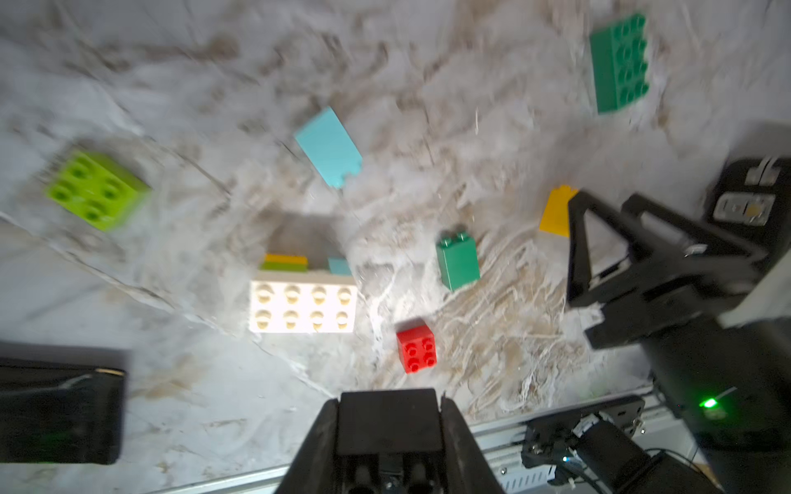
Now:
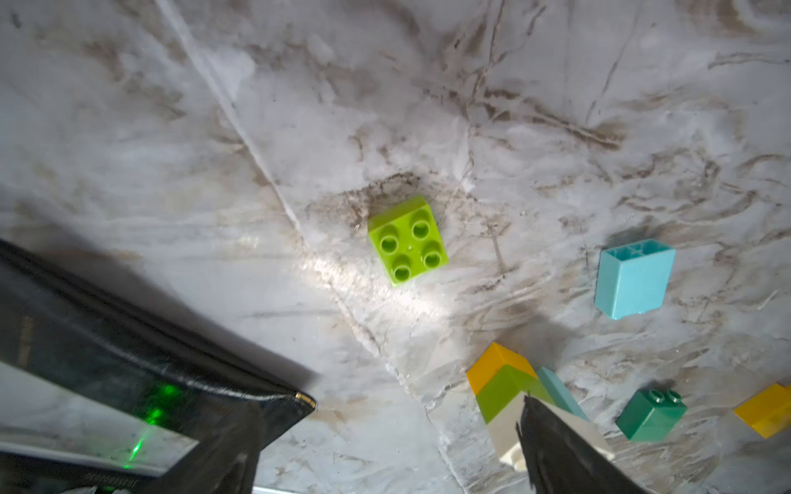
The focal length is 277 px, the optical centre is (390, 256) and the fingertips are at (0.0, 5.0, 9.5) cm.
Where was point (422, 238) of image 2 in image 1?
[87, 179]
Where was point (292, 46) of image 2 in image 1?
out of view
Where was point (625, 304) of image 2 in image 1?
[328, 168]
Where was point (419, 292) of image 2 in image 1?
[165, 236]
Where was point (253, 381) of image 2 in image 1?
[46, 373]
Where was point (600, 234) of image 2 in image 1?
[283, 125]
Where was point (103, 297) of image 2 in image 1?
out of view
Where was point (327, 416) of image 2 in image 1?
[168, 389]
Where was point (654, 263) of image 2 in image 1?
[321, 125]
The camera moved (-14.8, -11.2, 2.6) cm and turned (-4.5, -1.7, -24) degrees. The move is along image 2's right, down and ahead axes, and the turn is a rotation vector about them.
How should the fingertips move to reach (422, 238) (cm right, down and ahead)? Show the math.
In image 1: (87, 179)
Lens distortion: small
With the camera's turn undone = (87, 179) rotated by (4.5, 1.7, 24) degrees = (154, 40)
Parallax in x = 154 - 422 = -268 px
Pixels from centre = 154 - 390 = -236 px
Depth = (focal length * move right - pixels from centre * move ahead) / parallax = (277 * (-14.8) - (-236) * 2.6) / (-268) = (-4099.6 - (-613.6)) / (-268) = -3486 / (-268) = 13.0 cm
Right of the camera = (x - centre x) * depth / focal length = (422 - 390) * 13.0 / 277 = 1.5 cm
Down from the camera = (y - centre y) * depth / focal length = (238 - 256) * 13.0 / 277 = -0.8 cm
From the fingertips = (right, down, depth) - fingertips = (1.5, -0.8, 13.0) - (0.0, 5.0, 9.5) = (1.5, -5.8, 3.5) cm
Between the fingers? no
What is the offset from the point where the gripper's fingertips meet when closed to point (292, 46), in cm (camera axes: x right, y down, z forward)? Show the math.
In image 1: out of view, so can't triangulate
Depth by eye ~ 11.4 cm
Right of the camera ~ -4.0 cm
Down from the camera ~ -8.1 cm
From the fingertips = (right, down, depth) - fingertips = (-4.0, -8.1, 11.4) - (0.0, 5.0, 9.5) = (-4.0, -13.1, 1.9) cm
Between the fingers? no
